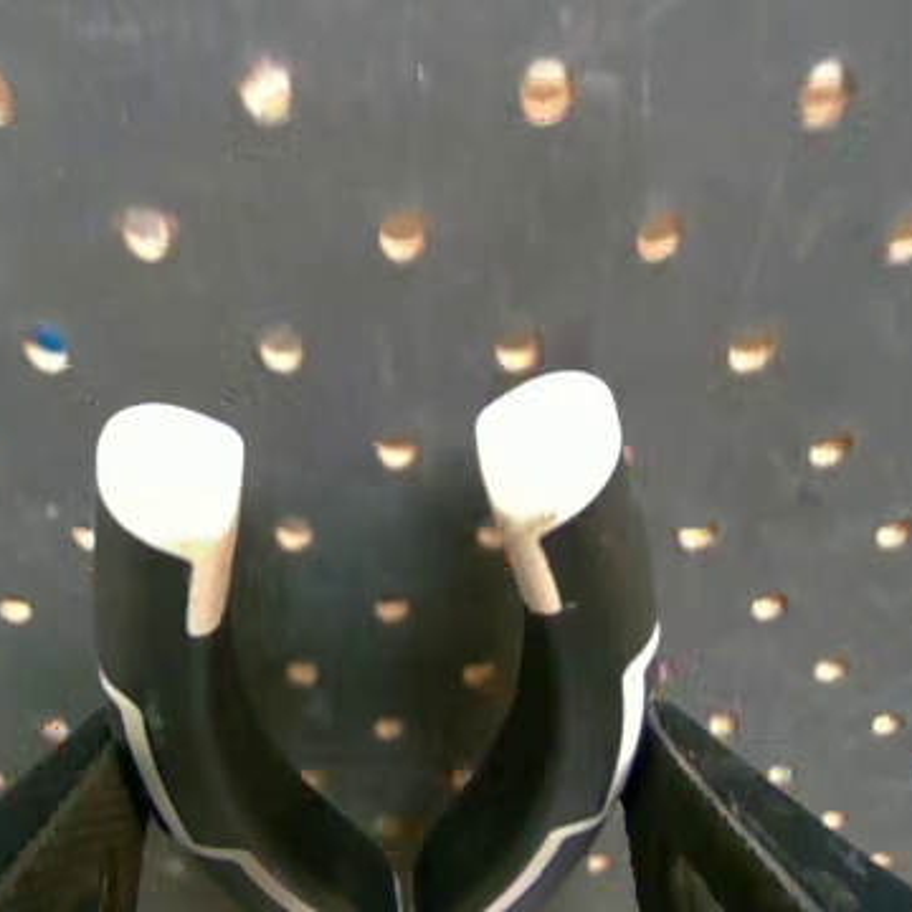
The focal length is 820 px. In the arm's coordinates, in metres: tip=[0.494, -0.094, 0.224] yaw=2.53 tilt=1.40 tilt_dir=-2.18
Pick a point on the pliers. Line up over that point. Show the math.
Pliers: pixel (181, 685)
Spot straight below the gripper: (364, 830)
Offset right in the picture ≈ -0.019 m
Offset up in the picture ≈ -0.006 m, ignoring height (the point only appears above the landing spot because of the viewpoint)
Picture right, in the arm's axes = (cos(yaw), sin(yaw)) = (cos(2.53), sin(2.53)) = (-0.819, 0.574)
Picture up, in the arm's axes = (-sin(yaw), cos(yaw)) = (-0.574, -0.819)
Move = offset right × picture right + offset up × picture up = -0.019 × (-0.819, 0.574) + (-0.006) × (-0.574, -0.819) = (0.019, -0.006) m
New position = tip + move = (0.494, -0.094) + (0.019, -0.006) = (0.513, -0.100) m
Distance to move = √(0.019² + (-0.006)²) = 0.01992 m
Lined up before the move (within 0.02 m)? 0.01992 < 0.02, so yes
